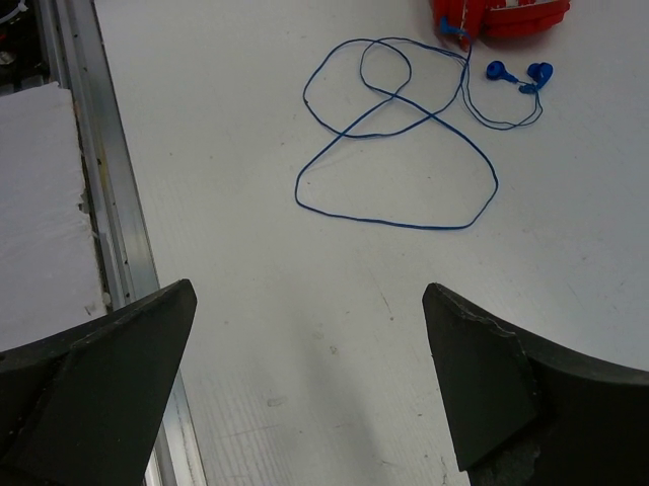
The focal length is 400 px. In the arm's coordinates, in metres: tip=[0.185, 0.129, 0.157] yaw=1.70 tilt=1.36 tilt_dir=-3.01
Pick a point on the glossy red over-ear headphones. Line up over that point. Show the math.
Glossy red over-ear headphones: pixel (494, 17)
Spot straight below the gripper: (318, 365)
Gap right in the picture: about 0.162 m
Gap up in the picture: about 0.308 m
Picture right, in the arm's axes = (cos(yaw), sin(yaw)) = (cos(1.70), sin(1.70)) = (-0.129, 0.992)
Picture up, in the arm's axes = (-sin(yaw), cos(yaw)) = (-0.992, -0.129)
Move = gap right * picture right + gap up * picture up = 0.162 * (-0.129, 0.992) + 0.308 * (-0.992, -0.129) = (-0.326, 0.121) m
Target = tip + move = (0.185, 0.129) + (-0.326, 0.121) = (-0.141, 0.250) m
Distance to move = sqrt((-0.326)^2 + 0.121^2) = 0.348 m
Lined up before moving (within 0.02 m)? 0.348 >= 0.02, so no
